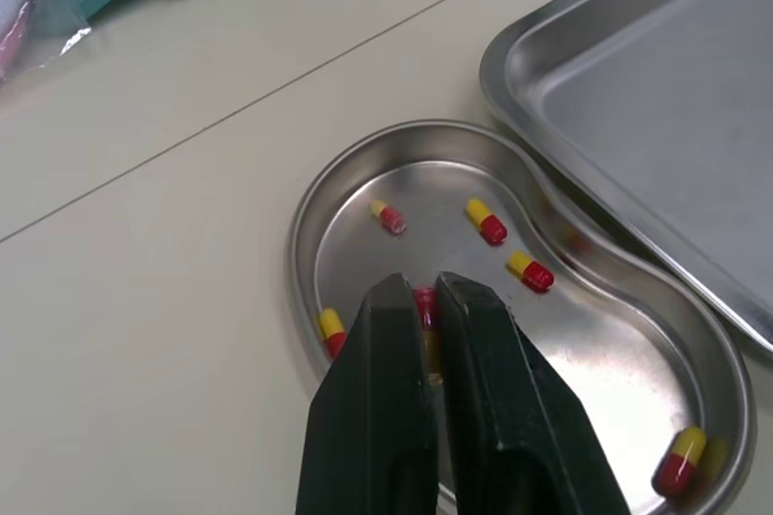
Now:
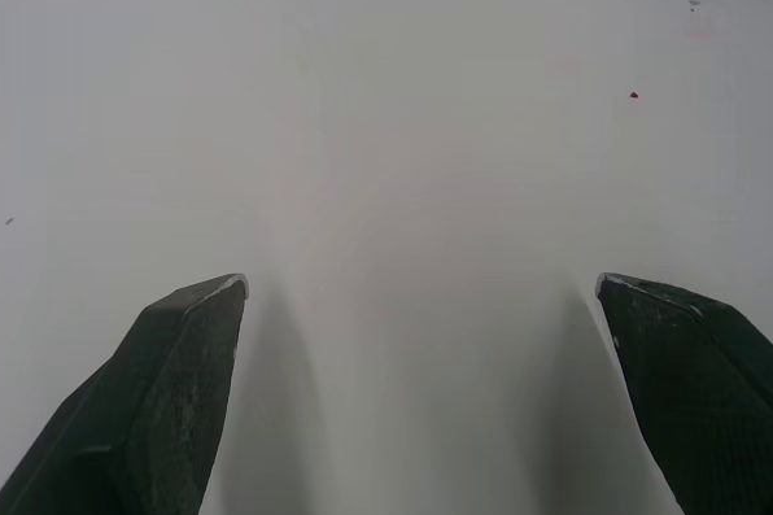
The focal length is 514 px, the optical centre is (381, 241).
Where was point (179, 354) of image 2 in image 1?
on the gripper
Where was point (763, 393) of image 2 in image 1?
on the gripper
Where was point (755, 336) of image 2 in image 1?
on the gripper
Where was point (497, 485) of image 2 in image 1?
out of view
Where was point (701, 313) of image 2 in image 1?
on the gripper
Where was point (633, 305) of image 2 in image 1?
on the gripper
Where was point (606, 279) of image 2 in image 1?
on the gripper
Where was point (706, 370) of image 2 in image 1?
on the gripper
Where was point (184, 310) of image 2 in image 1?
on the gripper
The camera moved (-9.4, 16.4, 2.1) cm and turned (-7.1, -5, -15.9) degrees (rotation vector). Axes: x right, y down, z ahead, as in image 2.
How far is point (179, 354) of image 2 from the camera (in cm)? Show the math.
In image 1: it moves with the camera, so can't triangulate
Estimated depth ~ 6.9 cm
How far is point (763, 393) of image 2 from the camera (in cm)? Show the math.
In image 1: it moves with the camera, so can't triangulate
Estimated depth ~ 6.0 cm
